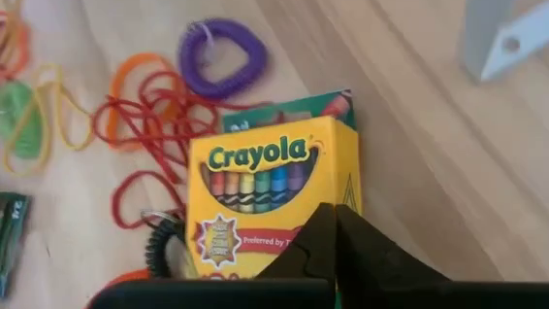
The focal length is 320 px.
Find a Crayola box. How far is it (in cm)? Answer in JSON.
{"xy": [268, 170], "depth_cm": 12.4}
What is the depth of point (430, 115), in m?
0.137
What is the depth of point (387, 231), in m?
0.135
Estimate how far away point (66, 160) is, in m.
0.210
